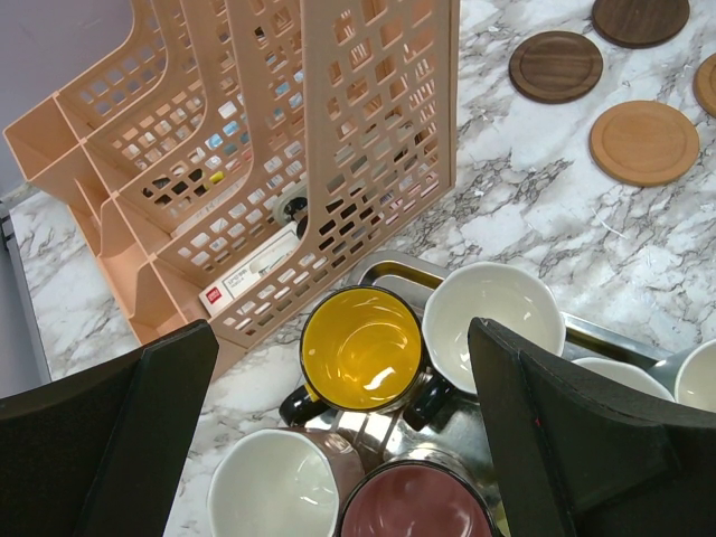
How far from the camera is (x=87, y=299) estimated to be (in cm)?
46.2

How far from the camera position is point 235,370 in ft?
1.331

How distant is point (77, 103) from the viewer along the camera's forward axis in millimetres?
458

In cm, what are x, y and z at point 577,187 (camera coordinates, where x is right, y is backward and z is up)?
(19.9, -40.2, 8.0)

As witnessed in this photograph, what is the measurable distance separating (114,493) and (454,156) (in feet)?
1.140

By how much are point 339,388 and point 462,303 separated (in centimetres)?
11.8

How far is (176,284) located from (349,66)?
238 millimetres

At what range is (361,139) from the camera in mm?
279

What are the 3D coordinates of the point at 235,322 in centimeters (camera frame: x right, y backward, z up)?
(-10.3, -35.6, -3.9)

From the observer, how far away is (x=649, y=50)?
1.423 ft

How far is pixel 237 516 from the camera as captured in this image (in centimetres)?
27.4

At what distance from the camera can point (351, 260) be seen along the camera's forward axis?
0.405 meters

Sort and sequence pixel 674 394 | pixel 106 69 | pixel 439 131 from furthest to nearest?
pixel 106 69
pixel 439 131
pixel 674 394

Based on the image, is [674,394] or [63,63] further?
[63,63]

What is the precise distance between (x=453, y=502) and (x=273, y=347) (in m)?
0.218

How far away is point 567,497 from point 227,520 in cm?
24.8

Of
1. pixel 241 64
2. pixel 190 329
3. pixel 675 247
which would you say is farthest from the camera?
pixel 675 247

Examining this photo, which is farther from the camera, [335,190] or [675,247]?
[675,247]

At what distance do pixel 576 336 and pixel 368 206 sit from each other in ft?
0.655

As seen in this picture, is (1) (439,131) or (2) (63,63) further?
(2) (63,63)

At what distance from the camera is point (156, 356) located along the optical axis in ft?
0.353

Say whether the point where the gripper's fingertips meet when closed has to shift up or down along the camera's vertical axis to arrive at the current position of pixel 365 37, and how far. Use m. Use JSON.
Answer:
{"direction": "up", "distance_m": 0.138}

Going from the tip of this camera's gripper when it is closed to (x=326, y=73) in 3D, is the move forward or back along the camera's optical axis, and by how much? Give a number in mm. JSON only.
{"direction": "forward", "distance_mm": 72}

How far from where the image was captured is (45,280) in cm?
48.2

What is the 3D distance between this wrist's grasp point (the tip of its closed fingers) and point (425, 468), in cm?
13.3

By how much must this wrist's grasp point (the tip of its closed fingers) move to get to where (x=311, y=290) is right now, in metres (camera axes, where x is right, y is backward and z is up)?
(-0.039, -0.250, 0.004)

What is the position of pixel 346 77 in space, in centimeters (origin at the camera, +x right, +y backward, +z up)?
(-0.8, -23.1, 10.4)
